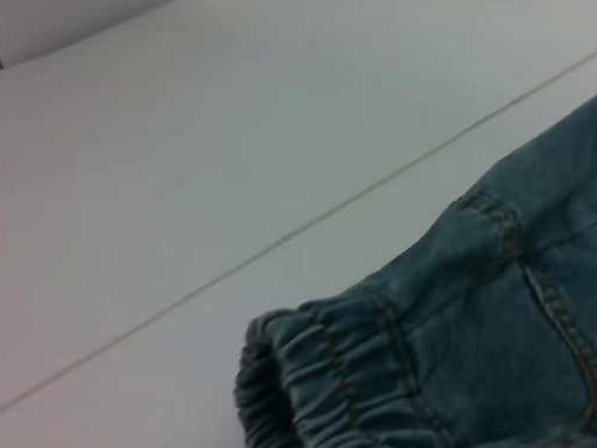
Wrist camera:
Could you estimate how far point x=28, y=45 is from the camera? Measure in m. No need to be exact.
=> 0.83 metres
Tell me if point x=246, y=104 is nearer to the camera than 0.2 metres. (Y/N)
=> N
Depth reading at point x=149, y=341? Measure in m. No need to be exact.
=> 0.35 metres
